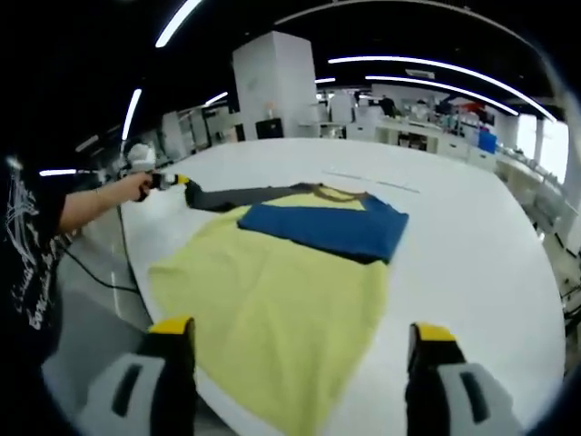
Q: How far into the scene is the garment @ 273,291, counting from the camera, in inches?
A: Around 9.3in.
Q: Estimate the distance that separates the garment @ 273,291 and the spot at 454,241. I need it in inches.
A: Roughly 12.7in.
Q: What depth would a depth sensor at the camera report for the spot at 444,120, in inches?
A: It's about 131.1in away.
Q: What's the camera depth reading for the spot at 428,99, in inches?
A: 141.2in from the camera.
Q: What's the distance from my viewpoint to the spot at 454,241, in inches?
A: Its depth is about 10.3in.
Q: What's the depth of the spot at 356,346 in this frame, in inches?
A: Roughly 6.4in from the viewpoint.
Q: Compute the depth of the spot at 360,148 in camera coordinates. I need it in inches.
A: I'd estimate 32.4in.
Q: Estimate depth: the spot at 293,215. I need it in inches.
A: The camera is 14.3in from the spot at 293,215.
